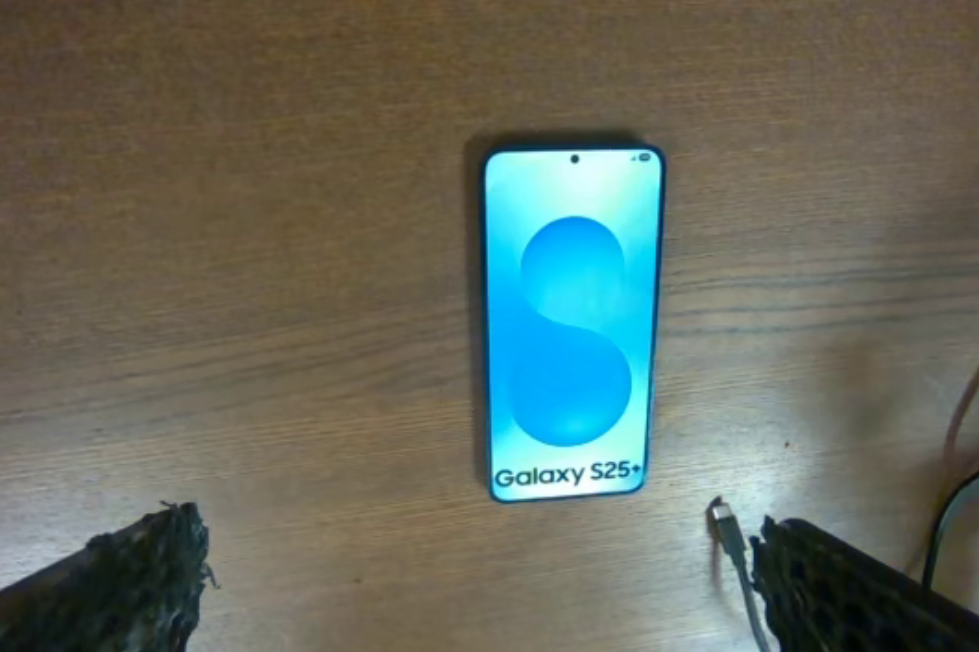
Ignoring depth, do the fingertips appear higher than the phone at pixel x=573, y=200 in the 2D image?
no
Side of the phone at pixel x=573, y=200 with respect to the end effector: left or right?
right
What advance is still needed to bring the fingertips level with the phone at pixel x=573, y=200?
6.7 in
